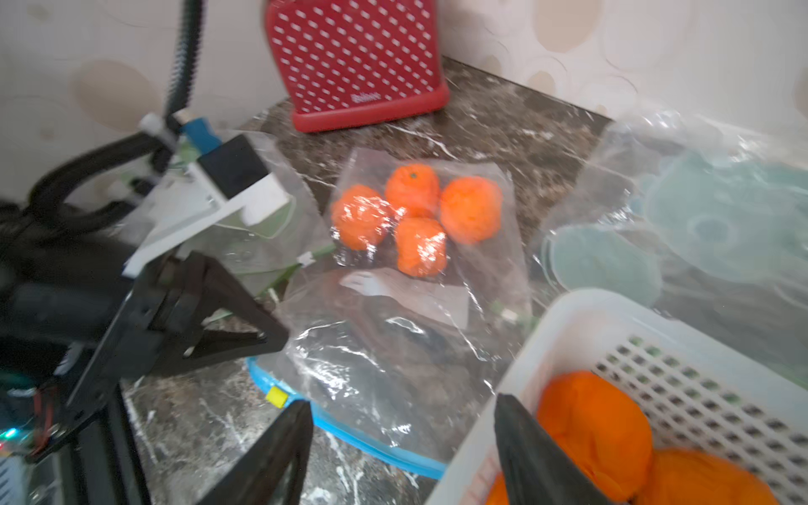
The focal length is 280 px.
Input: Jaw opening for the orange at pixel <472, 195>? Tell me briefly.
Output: Close to 6.7cm.
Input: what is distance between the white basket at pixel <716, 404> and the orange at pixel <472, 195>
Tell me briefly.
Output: About 23.4cm, straight-line.
